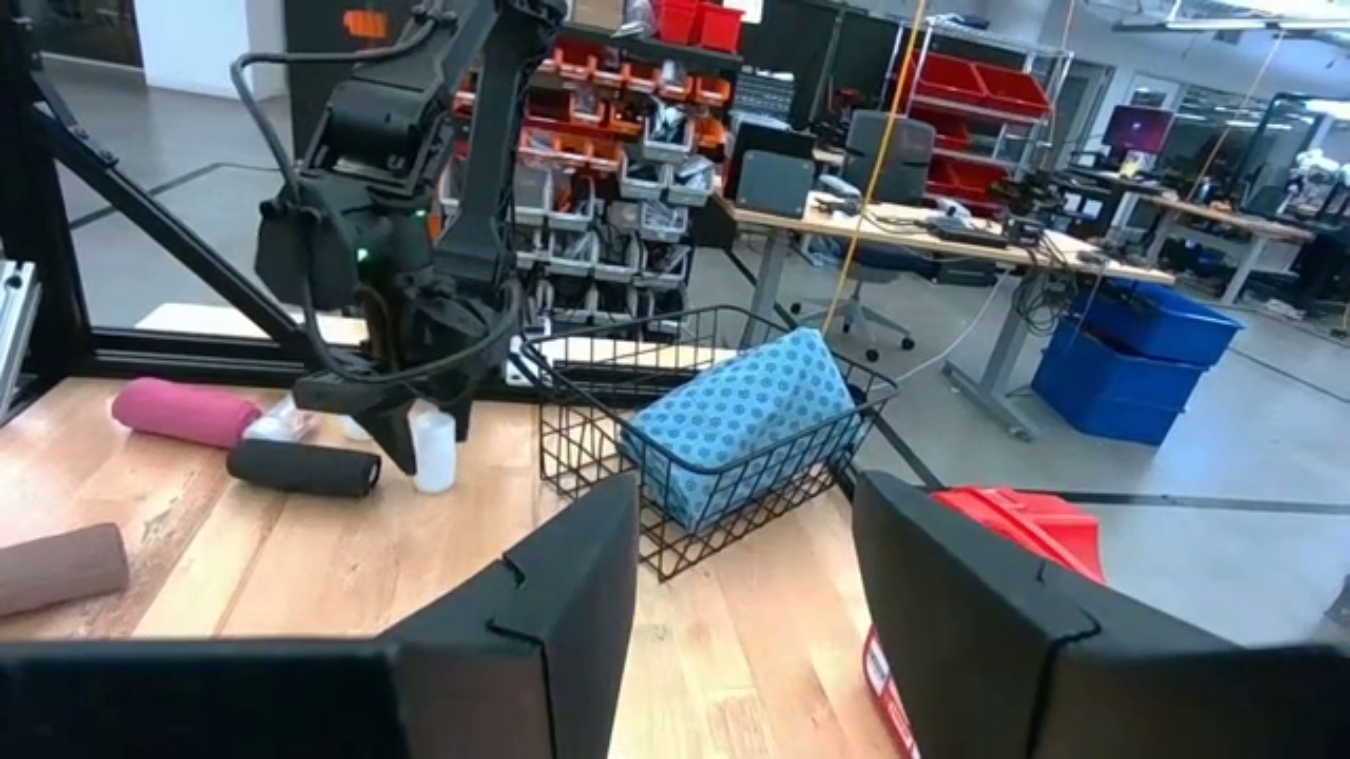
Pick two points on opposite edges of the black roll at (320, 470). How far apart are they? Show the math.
Actual size: about 11.3 cm
Edge pixels: (228, 460), (379, 477)
Apparent size = sqrt((379 - 228)^2 + (477 - 460)^2) = 152 px
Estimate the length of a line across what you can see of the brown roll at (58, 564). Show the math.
Actual size: about 3.9 cm
Edge pixels: (53, 536), (66, 600)
Apparent size = sqrt((66 - 53)^2 + (600 - 536)^2) = 65 px
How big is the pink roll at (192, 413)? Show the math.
Actual size: about 10.9 cm
Edge pixels: (115, 398), (248, 425)
Apparent size = sqrt((248 - 115)^2 + (425 - 398)^2) = 136 px
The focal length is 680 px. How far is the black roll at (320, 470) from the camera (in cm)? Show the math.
Depth = focal length * actual size / apparent size = 680 * 11.3 / 152 = 50.6 cm
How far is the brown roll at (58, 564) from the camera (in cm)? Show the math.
Depth = focal length * actual size / apparent size = 680 * 3.9 / 65 = 40.8 cm
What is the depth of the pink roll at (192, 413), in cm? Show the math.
Depth = focal length * actual size / apparent size = 680 * 10.9 / 136 = 54.5 cm
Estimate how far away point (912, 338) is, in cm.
355.5
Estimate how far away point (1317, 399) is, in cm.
397.1
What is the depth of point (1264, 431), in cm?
338.7
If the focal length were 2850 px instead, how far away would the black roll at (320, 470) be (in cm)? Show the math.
Depth = focal length * actual size / apparent size = 2850 * 11.3 / 152 = 211.9 cm
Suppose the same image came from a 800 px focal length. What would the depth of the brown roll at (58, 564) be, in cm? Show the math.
Depth = focal length * actual size / apparent size = 800 * 3.9 / 65 = 48.0 cm
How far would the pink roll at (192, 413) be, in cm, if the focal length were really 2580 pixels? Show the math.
Depth = focal length * actual size / apparent size = 2580 * 10.9 / 136 = 206.8 cm
